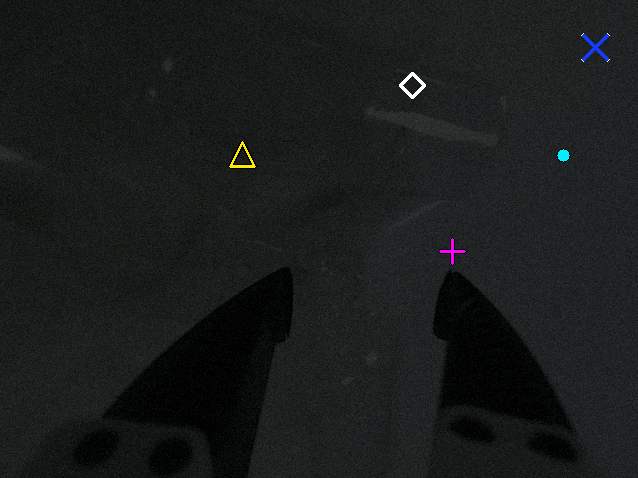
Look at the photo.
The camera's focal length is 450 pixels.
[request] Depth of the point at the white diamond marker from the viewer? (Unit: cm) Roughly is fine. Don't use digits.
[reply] Sixteen centimetres.
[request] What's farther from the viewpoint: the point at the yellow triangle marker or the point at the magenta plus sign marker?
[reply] The point at the magenta plus sign marker.
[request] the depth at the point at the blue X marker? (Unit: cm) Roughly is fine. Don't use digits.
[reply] Seventeen centimetres.
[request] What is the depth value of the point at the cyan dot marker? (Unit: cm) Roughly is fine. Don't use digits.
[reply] Eighteen centimetres.
